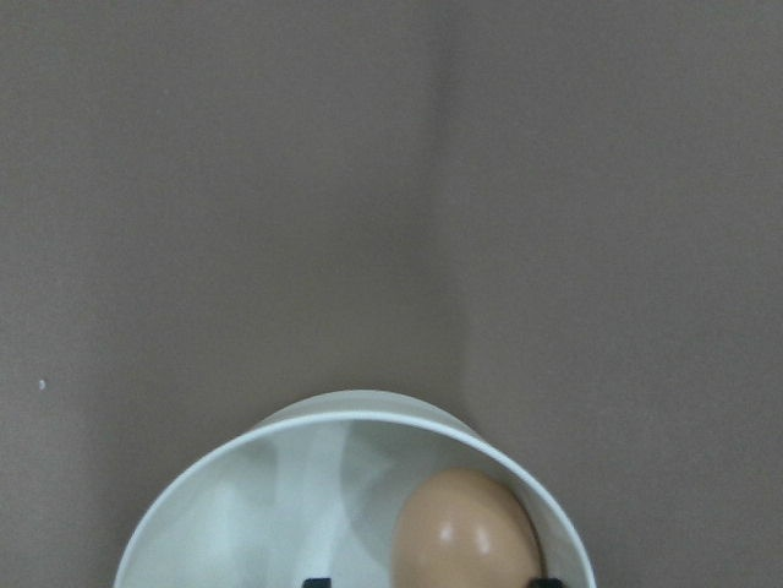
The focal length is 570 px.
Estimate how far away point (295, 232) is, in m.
0.166
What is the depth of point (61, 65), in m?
0.155
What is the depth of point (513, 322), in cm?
17.2
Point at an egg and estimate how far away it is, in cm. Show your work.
Pixel: (463, 533)
Edge pixels: (397, 527), (531, 527)
Apparent span = 531 − 397 = 134 px
Actual span ≈ 3.7 cm
Distance = focal length × actual span ÷ apparent span = 570 × 3.7 ÷ 134 = 15.7 cm
